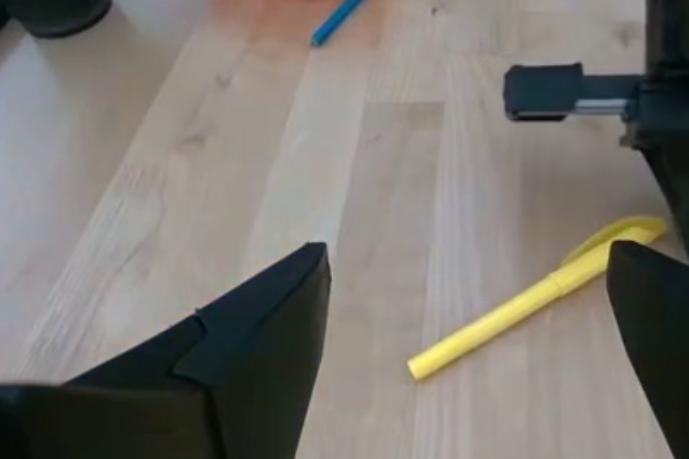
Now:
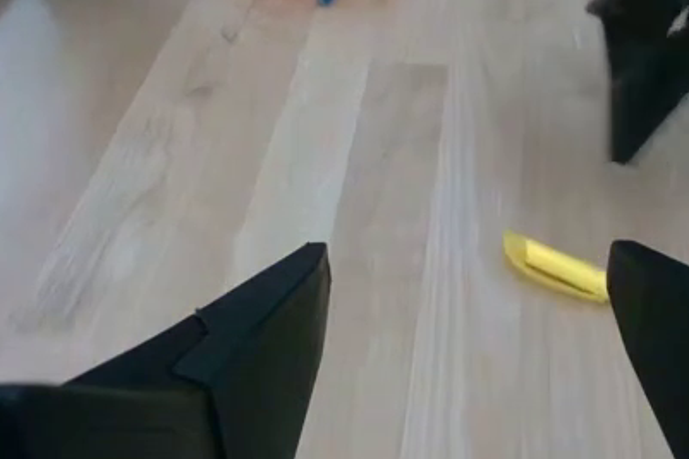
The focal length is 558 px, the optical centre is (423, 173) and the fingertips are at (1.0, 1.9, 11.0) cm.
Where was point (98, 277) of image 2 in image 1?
[91, 333]
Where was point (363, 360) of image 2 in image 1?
[365, 410]
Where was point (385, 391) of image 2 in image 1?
[389, 442]
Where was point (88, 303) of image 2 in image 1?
[81, 362]
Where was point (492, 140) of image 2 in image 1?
[491, 177]
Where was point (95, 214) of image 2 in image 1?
[88, 267]
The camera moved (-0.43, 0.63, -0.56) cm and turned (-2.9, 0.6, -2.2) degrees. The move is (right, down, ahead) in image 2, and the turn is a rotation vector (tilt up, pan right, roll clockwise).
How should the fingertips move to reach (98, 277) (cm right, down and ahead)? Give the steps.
Same point in image 1: (91, 333)
Lens distortion: small
Corrected for the turn = (91, 333) rotated by (2.9, -0.6, 2.2) degrees = (82, 291)
Disparity in x = 82 - 98 = -16 px
Pixels from centre = 82 - 423 = -341 px
Depth = (focal length · move right - pixels from centre · move ahead) / disparity = (558 · (-0.43) - (-341) · (-0.56)) / (-16) = (-239.94 - 190.96) / (-16) = -430.9 / (-16) = 26.9 cm
Right of the camera ≈ -15.8 cm
Down from the camera ≈ 5.1 cm
Offset = (right, down, depth) - fingertips = (-15.8, 5.1, 26.9) - (1.0, 1.9, 11.0) = (-16.8, 3.2, 15.9) cm
Would closing now pinch that exact spot? no
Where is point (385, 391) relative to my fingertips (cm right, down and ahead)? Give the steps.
Same point in image 1: (389, 442)
Lens distortion: small, but the point shifts too little to triangulate reliably
Depth by eye ≈ 23.2 cm
Right of the camera = (x - centre x) · depth / focal length = (385 - 423) · 23.2 / 558 = -1.6 cm
Down from the camera = (y - centre y) · depth / focal length = (391 - 173) · 23.2 / 558 = 9.1 cm
Offset = (right, down, depth) - fingertips = (-1.6, 9.1, 23.2) - (1.0, 1.9, 11.0) = (-2.6, 7.2, 12.2) cm
Would closing now pinch that exact spot? no
